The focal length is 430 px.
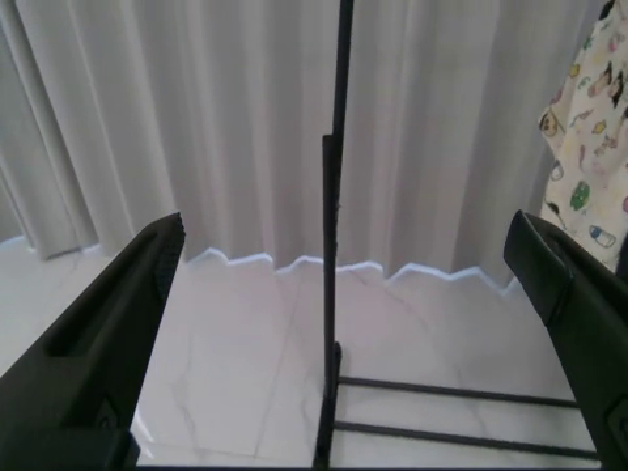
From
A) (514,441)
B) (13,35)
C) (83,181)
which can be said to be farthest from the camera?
(83,181)

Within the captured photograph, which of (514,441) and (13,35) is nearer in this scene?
(514,441)

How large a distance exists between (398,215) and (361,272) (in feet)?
0.859

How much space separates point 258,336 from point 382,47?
0.951m

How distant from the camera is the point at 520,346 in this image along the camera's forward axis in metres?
1.301

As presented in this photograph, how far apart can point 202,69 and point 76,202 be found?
2.398ft

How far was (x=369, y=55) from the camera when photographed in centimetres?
126.0

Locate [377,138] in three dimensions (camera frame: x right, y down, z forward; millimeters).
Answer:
(207, -317, 1385)

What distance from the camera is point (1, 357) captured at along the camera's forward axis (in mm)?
1252

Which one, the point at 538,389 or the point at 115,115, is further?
the point at 115,115

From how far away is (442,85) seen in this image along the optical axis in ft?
4.177

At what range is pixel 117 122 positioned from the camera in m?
1.407

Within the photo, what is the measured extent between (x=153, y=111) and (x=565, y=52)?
124.0 cm

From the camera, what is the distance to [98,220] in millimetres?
1618

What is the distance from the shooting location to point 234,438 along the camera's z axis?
1.041m

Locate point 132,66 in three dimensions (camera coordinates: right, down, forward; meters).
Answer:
(-0.567, -0.532, 1.319)

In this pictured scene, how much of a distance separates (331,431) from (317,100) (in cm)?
96.9

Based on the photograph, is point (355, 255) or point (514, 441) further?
point (355, 255)

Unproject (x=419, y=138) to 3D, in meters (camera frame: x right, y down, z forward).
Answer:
(0.338, -0.312, 1.362)

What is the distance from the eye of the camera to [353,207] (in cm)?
152.5

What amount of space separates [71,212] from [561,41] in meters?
1.735

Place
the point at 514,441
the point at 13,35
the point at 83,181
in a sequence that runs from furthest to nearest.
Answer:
1. the point at 83,181
2. the point at 13,35
3. the point at 514,441

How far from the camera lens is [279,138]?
141.1cm
